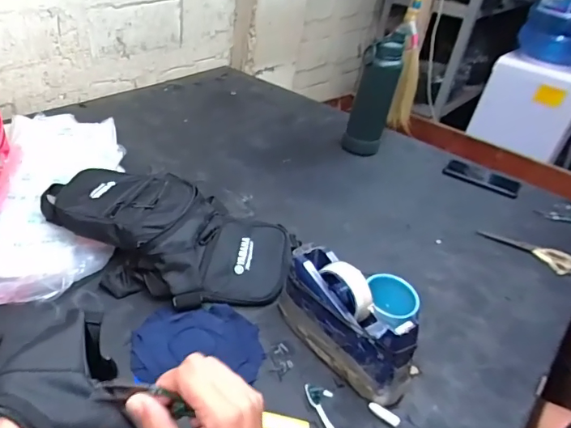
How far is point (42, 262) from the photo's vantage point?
0.68m

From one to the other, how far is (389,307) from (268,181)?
418 mm

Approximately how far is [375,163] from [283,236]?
0.50 meters

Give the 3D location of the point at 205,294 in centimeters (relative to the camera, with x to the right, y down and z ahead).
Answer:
(-12.6, 12.5, 69.7)

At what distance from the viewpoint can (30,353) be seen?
304mm

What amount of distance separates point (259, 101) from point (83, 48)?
0.53 m

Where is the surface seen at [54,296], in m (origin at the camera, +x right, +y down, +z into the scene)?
(-0.338, 0.121, 0.625)

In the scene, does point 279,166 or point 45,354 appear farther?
point 279,166

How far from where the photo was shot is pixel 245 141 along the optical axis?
1152 mm

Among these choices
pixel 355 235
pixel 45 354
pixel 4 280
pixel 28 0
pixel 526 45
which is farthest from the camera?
pixel 526 45

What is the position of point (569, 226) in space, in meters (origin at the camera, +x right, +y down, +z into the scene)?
(0.582, 0.024, 1.062)

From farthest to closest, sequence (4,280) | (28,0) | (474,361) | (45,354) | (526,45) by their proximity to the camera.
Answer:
1. (526,45)
2. (28,0)
3. (474,361)
4. (4,280)
5. (45,354)

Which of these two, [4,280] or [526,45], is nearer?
[4,280]

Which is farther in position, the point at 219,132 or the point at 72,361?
the point at 219,132

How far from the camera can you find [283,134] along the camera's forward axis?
1216 millimetres

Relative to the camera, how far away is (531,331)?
30.47 inches

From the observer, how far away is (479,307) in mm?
810

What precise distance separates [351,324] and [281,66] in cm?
136.6

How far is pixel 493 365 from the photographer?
2.345 ft

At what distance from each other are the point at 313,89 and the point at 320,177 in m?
1.28

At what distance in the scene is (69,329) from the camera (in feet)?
1.08

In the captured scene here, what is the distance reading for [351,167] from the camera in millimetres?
1135

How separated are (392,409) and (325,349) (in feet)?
0.35
